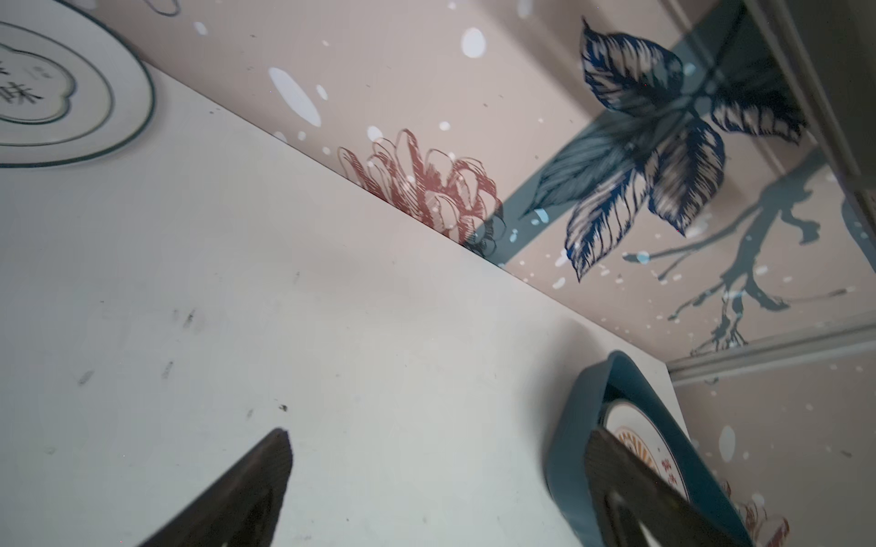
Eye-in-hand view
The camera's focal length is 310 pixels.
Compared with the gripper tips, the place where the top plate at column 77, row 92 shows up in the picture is higher.
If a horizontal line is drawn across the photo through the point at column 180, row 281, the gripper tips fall below it.
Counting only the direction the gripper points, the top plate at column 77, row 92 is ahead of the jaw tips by 22.8 centimeters.
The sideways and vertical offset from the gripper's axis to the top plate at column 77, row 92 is 29.1 centimeters to the left and 9.4 centimeters up.
